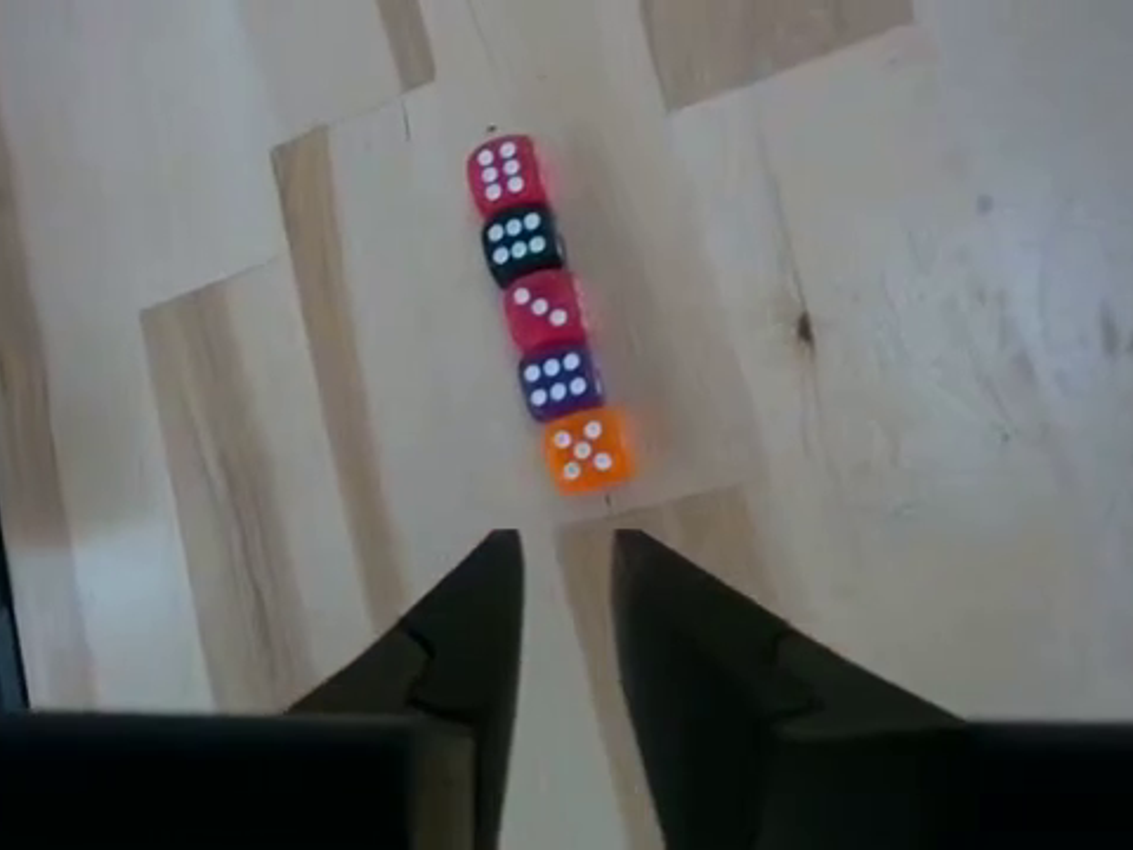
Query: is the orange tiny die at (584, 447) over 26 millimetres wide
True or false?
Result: False.
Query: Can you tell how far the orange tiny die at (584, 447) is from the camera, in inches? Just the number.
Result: 5.5
